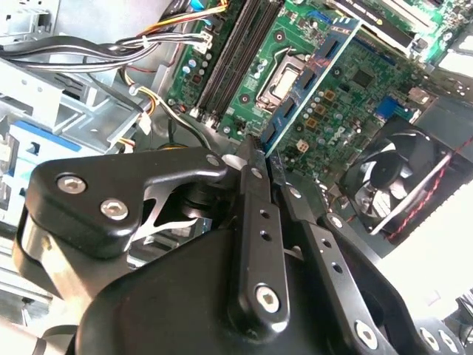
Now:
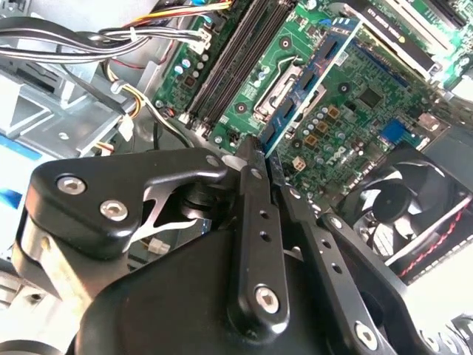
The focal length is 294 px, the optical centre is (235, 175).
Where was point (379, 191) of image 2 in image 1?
[375, 162]
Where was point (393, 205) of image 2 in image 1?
[388, 171]
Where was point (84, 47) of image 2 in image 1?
[105, 56]
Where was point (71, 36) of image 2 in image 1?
[94, 48]
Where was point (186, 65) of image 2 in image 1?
[192, 65]
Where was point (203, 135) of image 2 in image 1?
[213, 127]
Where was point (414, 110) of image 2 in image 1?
[405, 86]
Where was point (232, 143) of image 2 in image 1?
[239, 132]
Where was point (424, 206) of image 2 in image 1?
[414, 169]
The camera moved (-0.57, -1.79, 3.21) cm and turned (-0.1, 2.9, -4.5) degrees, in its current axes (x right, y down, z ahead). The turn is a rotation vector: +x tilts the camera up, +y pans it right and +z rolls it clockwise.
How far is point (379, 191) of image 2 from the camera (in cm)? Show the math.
Same point in image 1: (375, 162)
Lens distortion: small
With the camera's turn undone = (375, 162) rotated by (0.1, -2.9, 4.5) degrees = (358, 172)
Shift in x = 358 − 379 = -21 px
Pixels from centre = 358 − 235 = 123 px
Depth = (focal length × move right − pixels from centre × move ahead) ÷ shift = (294 × (-0.57) − 123 × 3.21) ÷ (-21) = (-167.58 − 394.83) ÷ (-21) = -562.41 ÷ (-21) = 26.8 cm
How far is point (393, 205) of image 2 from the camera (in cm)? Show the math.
Same point in image 1: (388, 171)
Lens distortion: small
With the camera's turn undone = (388, 171) rotated by (0.1, -2.9, 4.5) degrees = (369, 182)
Shift in x = 369 − 393 = -24 px
Pixels from centre = 369 − 235 = 134 px
Depth = (focal length × move right − pixels from centre × move ahead) ÷ shift = (294 × (-0.57) − 134 × 3.21) ÷ (-24) = (-167.58 − 430.14) ÷ (-24) = -597.72 ÷ (-24) = 24.9 cm
